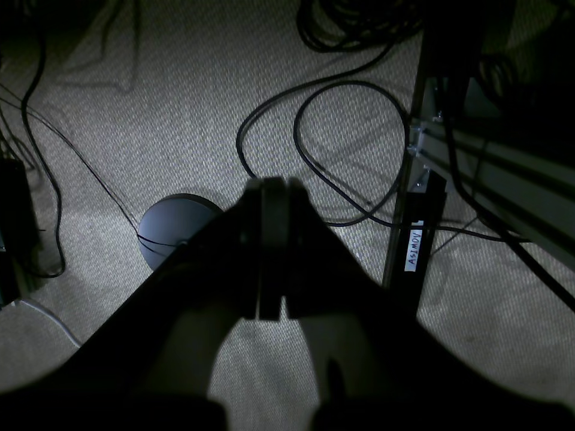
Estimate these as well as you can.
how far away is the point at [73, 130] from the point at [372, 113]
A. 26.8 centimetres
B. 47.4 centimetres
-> A. 26.8 centimetres
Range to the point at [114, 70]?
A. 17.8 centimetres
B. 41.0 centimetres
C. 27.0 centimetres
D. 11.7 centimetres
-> C. 27.0 centimetres
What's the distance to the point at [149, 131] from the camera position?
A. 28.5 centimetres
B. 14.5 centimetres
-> A. 28.5 centimetres
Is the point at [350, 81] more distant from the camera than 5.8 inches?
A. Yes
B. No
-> A. Yes
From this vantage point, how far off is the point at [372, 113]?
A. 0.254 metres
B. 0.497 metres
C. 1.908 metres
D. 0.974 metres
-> A. 0.254 metres
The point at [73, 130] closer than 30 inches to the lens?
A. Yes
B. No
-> A. Yes
